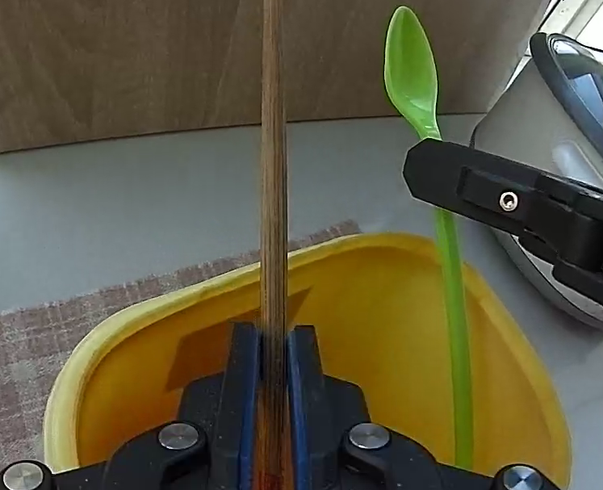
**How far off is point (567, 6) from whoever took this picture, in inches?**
I'd say 28.5in.

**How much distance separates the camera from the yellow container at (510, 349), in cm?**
It's about 15.8cm away.

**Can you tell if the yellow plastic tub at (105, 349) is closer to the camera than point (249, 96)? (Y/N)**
Y

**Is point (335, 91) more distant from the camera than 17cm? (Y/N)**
Y

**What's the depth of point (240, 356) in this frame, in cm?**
It's roughly 10.8cm from the lens.

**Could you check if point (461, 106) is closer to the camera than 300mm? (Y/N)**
N

